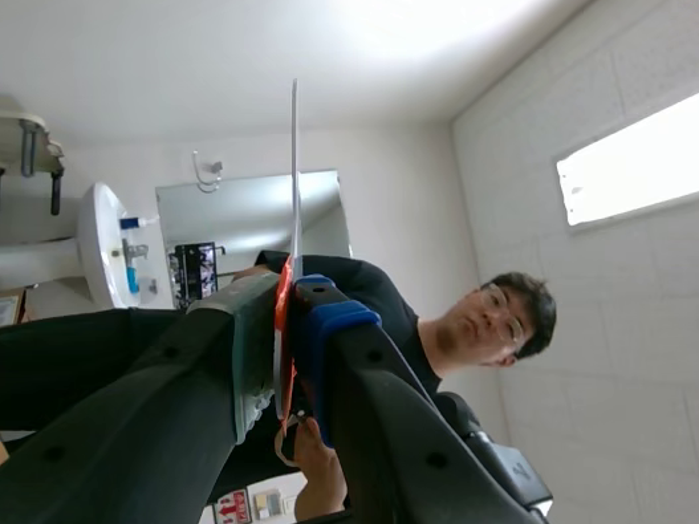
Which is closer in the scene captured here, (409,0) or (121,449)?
(121,449)

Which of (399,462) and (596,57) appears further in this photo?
(596,57)

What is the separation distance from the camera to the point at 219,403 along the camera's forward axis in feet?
0.298

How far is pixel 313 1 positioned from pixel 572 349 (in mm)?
1656

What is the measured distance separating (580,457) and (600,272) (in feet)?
2.788

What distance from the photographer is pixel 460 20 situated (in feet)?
5.888

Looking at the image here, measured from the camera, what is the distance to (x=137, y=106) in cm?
203.4

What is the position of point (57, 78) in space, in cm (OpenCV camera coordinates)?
(-98.7, -62.0, 173.5)

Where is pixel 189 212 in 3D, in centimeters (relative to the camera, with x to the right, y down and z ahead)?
(-81.0, -24.7, 260.8)

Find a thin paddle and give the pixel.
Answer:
(295, 191)

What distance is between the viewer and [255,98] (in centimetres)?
213.2

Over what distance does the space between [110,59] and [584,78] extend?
5.316 feet

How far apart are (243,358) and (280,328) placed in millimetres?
13

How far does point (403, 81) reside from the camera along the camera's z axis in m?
2.194

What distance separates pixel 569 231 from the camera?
2071mm

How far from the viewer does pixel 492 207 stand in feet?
8.334

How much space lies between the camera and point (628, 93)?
1712 mm

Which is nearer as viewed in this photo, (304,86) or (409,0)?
(409,0)
